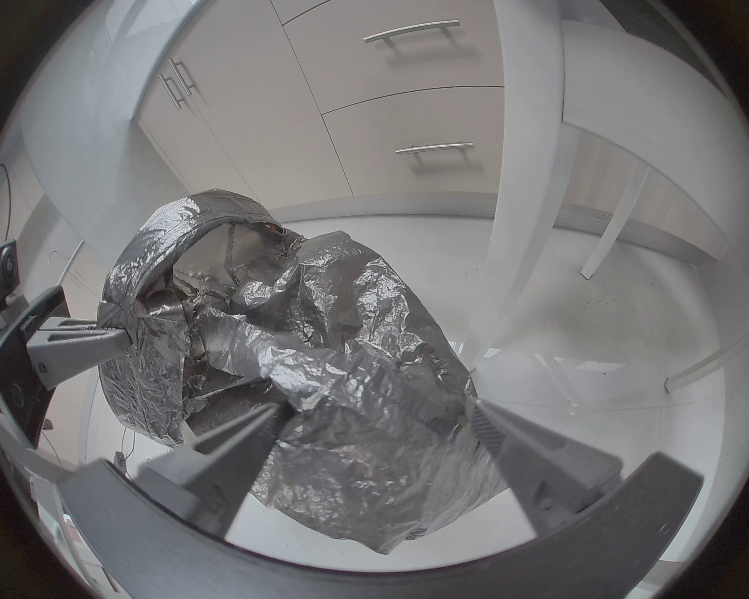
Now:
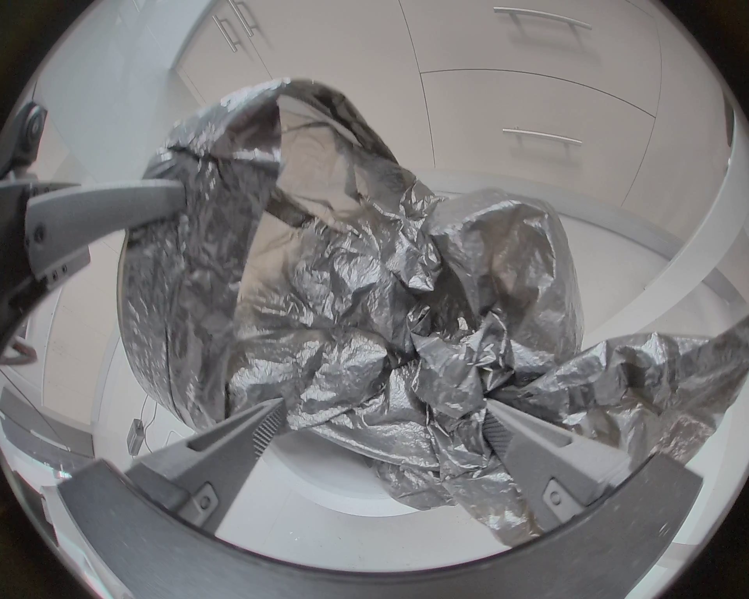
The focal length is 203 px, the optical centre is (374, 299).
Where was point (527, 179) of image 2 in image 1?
[435, 191]
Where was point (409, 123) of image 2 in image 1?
[322, 160]
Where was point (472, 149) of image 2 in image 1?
[378, 173]
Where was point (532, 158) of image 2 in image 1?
[433, 170]
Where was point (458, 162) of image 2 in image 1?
[370, 188]
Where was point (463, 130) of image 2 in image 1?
[366, 158]
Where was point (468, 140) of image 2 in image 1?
[373, 167]
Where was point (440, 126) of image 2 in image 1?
[347, 159]
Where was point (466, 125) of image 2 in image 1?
[368, 153]
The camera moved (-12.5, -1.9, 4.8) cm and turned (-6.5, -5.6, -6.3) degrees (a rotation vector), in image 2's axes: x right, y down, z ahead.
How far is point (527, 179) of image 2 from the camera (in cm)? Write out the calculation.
Match in image 1: (435, 191)
Lens distortion: too large to triangulate
Depth by eye ≈ 34.1 cm
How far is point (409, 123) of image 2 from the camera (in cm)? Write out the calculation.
Match in image 1: (322, 160)
Lens distortion: too large to triangulate
Depth by eye ≈ 35.8 cm
